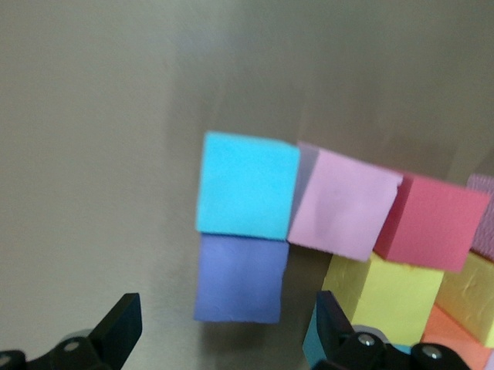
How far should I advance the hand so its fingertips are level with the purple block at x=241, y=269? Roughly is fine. approximately 0.03 meters
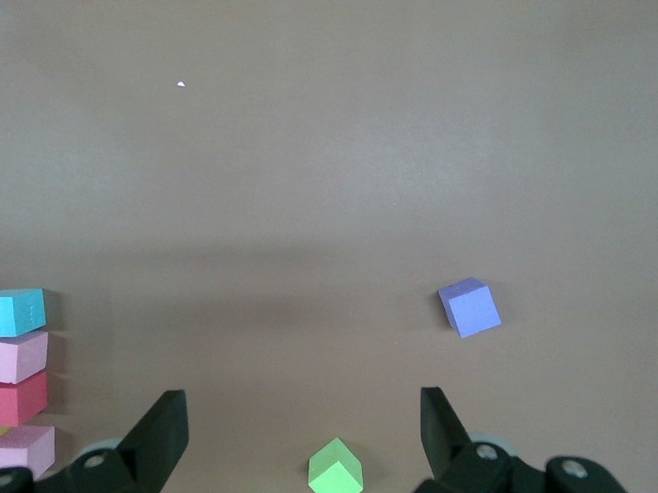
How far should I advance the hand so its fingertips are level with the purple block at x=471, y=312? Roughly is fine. approximately 0.38 meters
